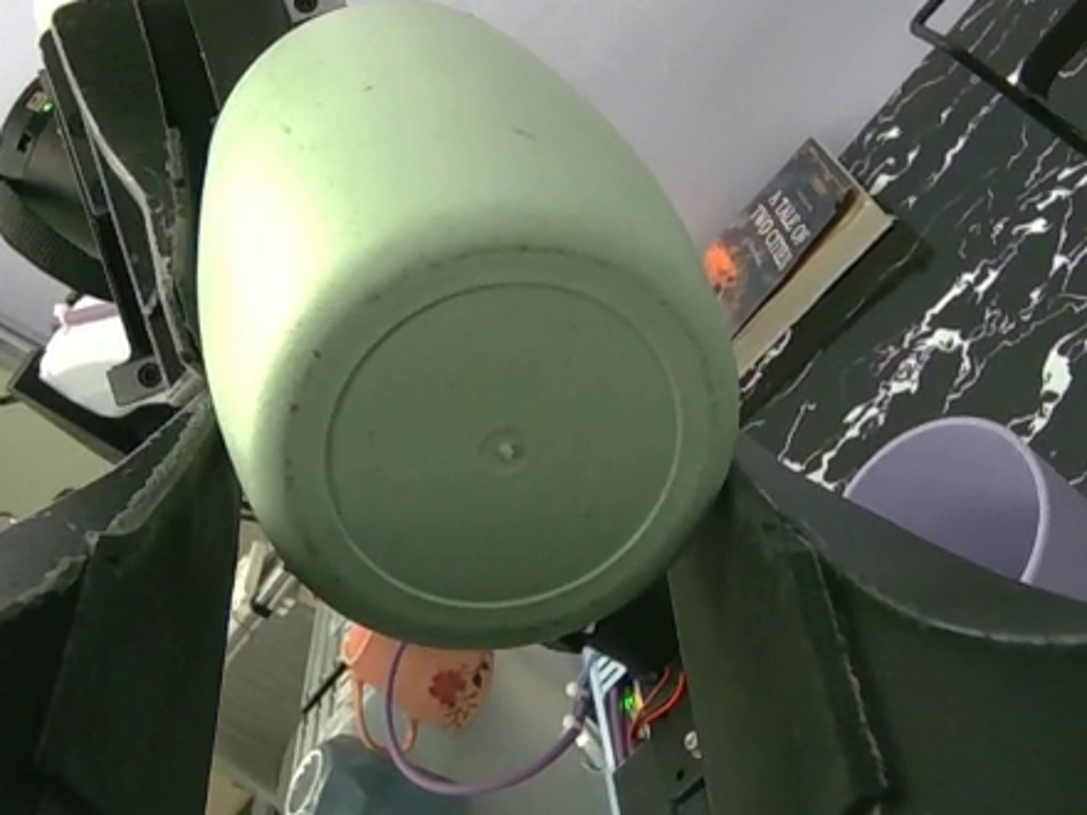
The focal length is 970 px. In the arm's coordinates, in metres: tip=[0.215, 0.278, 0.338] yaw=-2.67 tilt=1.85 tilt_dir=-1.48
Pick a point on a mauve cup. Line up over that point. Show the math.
Mauve cup: at (959, 482)
Spot straight below the gripper: below the picture
Gap right in the picture ≈ 0.009 m
Gap up in the picture ≈ 0.155 m
Picture right, in the arm's axes = (cos(yaw), sin(yaw)) = (cos(-2.67), sin(-2.67)) = (-0.891, -0.454)
Picture up, in the arm's axes = (-sin(yaw), cos(yaw)) = (0.454, -0.891)
Move = gap right · picture right + gap up · picture up = 0.009 · (-0.891, -0.454) + 0.155 · (0.454, -0.891) = (0.062, -0.142) m
Goal = tip + move = (0.215, 0.278) + (0.062, -0.142) = (0.277, 0.136) m
Distance to move = √(0.062² + (-0.142)²) = 0.155 m
Lined up already (within 0.02 m)? 0.155 ≥ 0.02, so no
